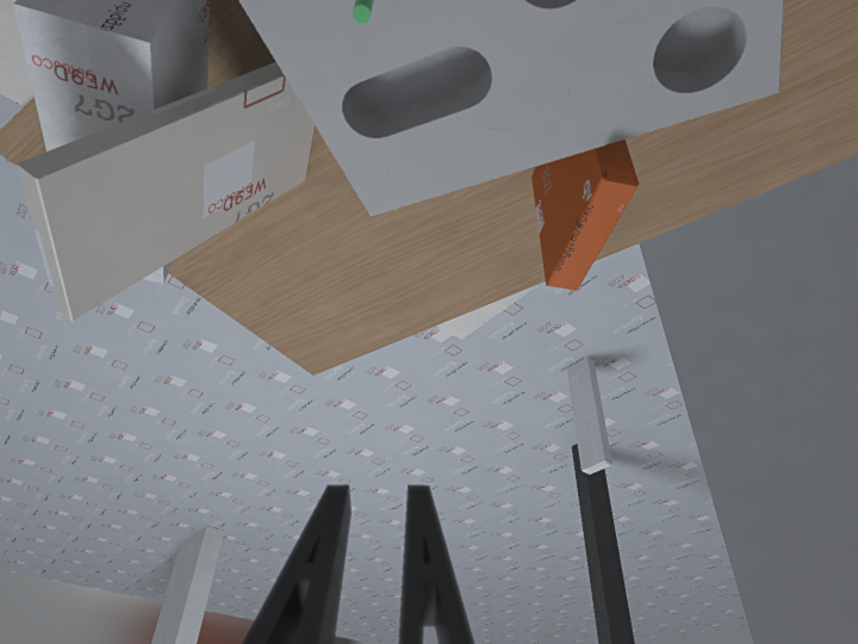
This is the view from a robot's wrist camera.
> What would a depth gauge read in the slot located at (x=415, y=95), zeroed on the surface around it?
Roughly 0.017 metres.
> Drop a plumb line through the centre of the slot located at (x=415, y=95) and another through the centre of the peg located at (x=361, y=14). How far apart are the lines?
Roughly 0.040 metres.
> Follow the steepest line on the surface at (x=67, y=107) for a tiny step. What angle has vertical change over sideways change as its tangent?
Roughly 0 degrees.
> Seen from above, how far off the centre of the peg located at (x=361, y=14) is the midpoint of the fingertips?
Roughly 0.037 metres.
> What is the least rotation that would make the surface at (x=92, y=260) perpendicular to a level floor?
Roughly 31 degrees.
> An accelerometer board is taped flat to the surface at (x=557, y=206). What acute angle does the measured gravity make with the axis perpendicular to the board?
Roughly 90 degrees.
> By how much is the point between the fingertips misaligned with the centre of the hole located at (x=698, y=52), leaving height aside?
Roughly 0.098 metres.
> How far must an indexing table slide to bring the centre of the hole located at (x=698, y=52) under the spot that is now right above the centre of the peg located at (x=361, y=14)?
Roughly 0.113 metres.
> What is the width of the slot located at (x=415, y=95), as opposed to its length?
Roughly 0.024 metres.
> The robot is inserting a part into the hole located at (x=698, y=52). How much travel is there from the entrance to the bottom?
Roughly 0.016 metres.
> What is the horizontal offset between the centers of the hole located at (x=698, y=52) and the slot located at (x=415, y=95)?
Roughly 0.098 metres.
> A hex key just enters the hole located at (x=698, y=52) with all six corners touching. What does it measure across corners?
Roughly 0.030 metres.
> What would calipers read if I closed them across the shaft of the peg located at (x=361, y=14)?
Roughly 0.005 metres.
